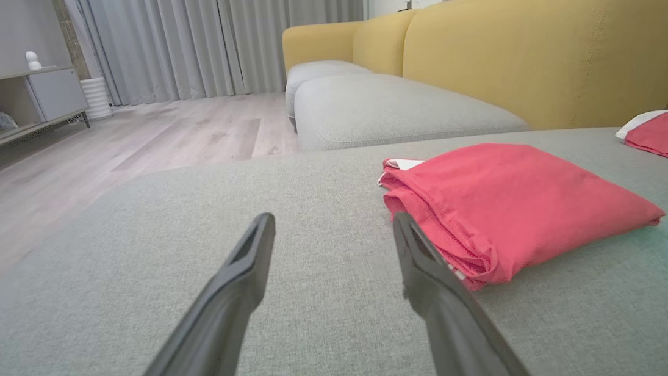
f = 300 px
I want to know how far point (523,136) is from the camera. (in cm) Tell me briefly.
Along the camera's viewing axis, point (523,136) is 49.8 centimeters out.

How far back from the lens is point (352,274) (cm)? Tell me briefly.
Point (352,274) sits 23.1 centimeters from the camera.

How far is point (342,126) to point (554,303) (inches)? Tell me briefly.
Measured in 3D, the distance from point (342,126) to point (554,303) is 23.3 inches.

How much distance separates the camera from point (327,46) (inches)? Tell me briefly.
The camera sees point (327,46) at a depth of 108.7 inches.

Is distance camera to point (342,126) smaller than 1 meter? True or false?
True.

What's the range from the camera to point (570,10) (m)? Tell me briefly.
Measured from the camera, point (570,10) is 0.667 meters away.

